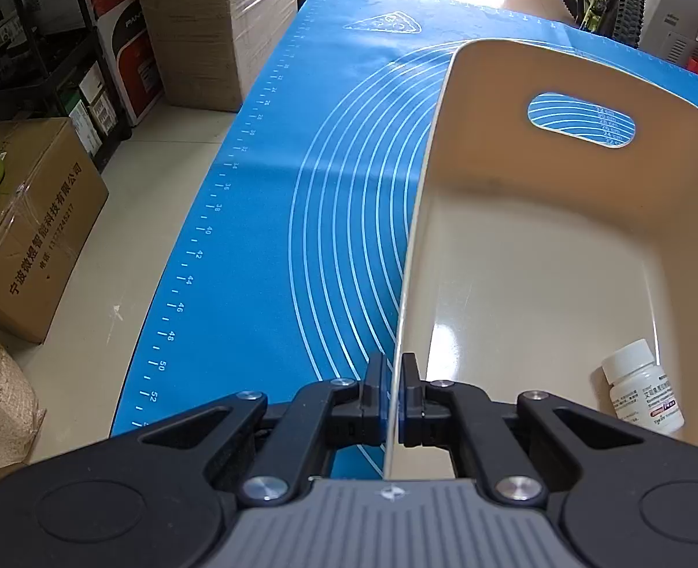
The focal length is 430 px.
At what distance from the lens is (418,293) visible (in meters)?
0.259

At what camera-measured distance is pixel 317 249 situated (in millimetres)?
282

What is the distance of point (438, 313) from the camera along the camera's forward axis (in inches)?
10.09

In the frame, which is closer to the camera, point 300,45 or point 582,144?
point 582,144

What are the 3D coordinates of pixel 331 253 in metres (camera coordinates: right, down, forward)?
(-0.011, -0.020, 0.280)

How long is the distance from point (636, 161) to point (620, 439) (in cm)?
26.7

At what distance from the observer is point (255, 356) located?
0.810ft

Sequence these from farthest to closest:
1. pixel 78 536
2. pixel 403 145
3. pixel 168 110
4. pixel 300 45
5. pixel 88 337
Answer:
pixel 168 110, pixel 88 337, pixel 300 45, pixel 403 145, pixel 78 536

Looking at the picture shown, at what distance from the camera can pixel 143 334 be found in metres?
0.252

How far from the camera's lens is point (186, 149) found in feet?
3.094

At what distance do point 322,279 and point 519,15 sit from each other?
452 millimetres

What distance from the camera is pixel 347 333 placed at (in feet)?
0.834

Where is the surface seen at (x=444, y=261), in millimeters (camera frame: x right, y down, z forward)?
(62, -14, 274)

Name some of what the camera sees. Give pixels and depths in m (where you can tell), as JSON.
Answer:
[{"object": "black shelf", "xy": [18, 20]}, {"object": "beige bin", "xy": [567, 252], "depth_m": 0.279}, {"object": "white pill bottle", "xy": [643, 386], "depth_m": 0.198}, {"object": "blue mat", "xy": [307, 205], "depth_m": 0.298}]

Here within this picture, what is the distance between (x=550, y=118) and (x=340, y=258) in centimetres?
24.7

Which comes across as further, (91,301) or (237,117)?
(91,301)

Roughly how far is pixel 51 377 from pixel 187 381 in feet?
2.160

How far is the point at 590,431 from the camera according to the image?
0.234ft
